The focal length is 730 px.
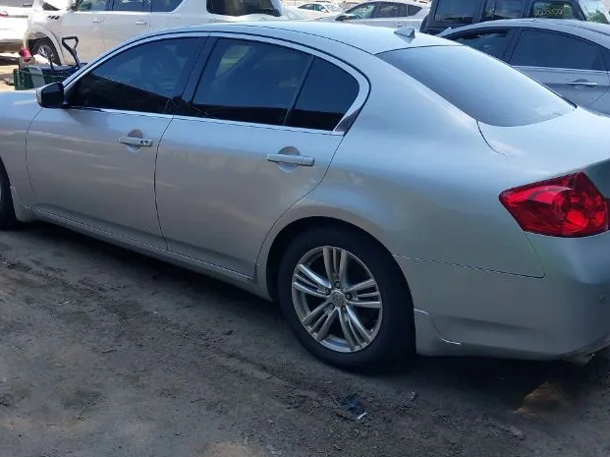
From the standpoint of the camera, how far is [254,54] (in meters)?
3.95

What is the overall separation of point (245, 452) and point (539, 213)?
1.52m

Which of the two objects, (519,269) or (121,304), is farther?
(121,304)

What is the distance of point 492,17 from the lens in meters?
11.0

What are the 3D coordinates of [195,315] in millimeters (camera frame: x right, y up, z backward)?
(-617, -494, -4165)

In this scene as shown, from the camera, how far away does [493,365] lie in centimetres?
369

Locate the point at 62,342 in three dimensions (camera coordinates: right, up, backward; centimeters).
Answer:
(-125, -59, -381)

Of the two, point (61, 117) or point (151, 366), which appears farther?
point (61, 117)

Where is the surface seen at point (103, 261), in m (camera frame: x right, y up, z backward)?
(-1.34, -0.22, -4.90)

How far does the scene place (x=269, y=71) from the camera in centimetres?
386

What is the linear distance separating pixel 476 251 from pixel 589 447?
3.09ft

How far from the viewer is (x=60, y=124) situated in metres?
4.71

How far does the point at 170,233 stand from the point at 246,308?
2.03 ft

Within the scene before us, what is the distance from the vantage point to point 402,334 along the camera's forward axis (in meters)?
3.33

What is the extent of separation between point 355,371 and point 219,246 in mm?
1007

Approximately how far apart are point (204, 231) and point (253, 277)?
15.3 inches

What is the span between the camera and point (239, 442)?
3.03 meters

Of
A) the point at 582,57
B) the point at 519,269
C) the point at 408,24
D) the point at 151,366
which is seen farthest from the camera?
the point at 408,24

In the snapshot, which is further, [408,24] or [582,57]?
[408,24]

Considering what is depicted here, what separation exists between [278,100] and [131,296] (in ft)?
5.01

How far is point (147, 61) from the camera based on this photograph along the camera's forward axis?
444 centimetres

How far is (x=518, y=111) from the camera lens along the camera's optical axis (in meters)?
3.58

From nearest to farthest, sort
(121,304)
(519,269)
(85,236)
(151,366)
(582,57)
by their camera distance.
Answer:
1. (519,269)
2. (151,366)
3. (121,304)
4. (85,236)
5. (582,57)
